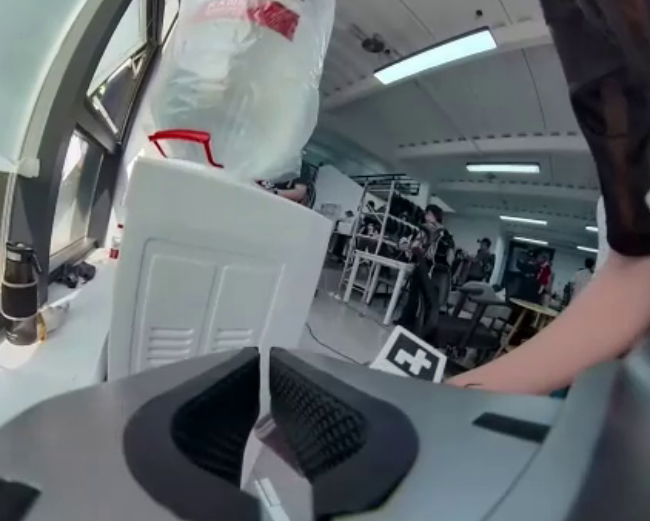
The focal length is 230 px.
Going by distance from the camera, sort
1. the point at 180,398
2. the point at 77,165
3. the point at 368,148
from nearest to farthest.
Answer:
the point at 180,398 < the point at 77,165 < the point at 368,148

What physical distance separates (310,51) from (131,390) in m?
0.440

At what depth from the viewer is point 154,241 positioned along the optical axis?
0.186 meters

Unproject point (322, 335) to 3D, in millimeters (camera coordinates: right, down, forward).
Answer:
(-6, 685, 2145)

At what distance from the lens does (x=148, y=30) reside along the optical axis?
72.8 centimetres

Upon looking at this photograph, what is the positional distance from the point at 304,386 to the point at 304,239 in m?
0.242

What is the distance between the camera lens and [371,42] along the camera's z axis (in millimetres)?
1513

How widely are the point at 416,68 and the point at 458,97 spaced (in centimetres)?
107.0

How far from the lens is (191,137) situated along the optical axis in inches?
9.17

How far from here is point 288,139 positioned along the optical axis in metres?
0.322

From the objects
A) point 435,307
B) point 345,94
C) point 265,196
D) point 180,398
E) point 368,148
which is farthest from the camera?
point 368,148

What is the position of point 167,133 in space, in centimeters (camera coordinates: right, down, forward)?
(-20.5, -17.1, 23.5)

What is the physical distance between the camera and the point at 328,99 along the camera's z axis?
2.957m

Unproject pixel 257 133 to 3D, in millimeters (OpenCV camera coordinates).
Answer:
(-86, -176, 282)

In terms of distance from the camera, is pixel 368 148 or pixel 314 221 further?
pixel 368 148

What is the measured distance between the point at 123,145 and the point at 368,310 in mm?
3280

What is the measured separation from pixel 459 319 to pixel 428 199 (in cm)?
399.2

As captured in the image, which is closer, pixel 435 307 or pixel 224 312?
pixel 224 312

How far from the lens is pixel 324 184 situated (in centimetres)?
424.7

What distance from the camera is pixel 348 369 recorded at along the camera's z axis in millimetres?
95

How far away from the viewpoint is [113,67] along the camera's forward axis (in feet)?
2.459

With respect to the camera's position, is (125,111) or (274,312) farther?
(125,111)

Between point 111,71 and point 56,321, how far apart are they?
1.520 meters
